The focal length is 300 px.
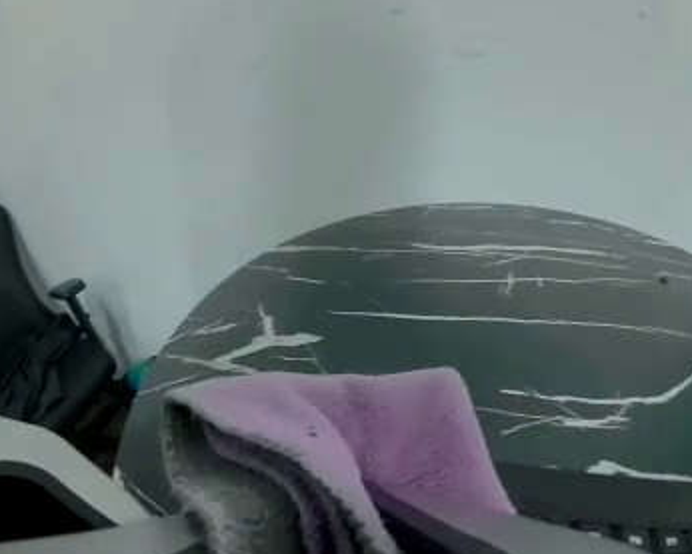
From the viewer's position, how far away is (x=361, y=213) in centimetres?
60.3

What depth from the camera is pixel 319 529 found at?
6.4 centimetres

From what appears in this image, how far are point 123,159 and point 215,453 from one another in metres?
0.786

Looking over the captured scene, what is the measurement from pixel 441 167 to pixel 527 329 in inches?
16.25

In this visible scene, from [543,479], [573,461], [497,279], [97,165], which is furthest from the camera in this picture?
[97,165]

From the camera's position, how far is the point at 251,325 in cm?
26.6

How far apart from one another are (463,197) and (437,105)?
0.174m

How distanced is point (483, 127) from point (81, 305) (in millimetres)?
1166

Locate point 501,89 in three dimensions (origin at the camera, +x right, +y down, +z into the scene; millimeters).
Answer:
(270, -343, 483)

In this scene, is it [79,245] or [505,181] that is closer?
[505,181]

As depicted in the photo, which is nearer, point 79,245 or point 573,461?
point 573,461

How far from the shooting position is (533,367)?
0.184 metres

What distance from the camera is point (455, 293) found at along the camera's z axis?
0.921 ft

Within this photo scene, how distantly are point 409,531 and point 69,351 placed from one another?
1301mm

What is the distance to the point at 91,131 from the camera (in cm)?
57.8

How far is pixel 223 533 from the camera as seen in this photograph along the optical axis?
55mm

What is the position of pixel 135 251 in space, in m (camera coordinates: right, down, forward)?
(-0.542, -0.086, 0.696)

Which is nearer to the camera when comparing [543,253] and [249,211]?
[543,253]

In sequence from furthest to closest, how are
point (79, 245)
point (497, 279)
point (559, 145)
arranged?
point (79, 245), point (559, 145), point (497, 279)

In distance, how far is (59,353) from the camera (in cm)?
78.5

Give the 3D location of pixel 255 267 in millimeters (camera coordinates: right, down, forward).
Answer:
(-120, -15, 393)

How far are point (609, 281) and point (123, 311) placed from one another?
1084 mm

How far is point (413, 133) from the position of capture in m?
0.537
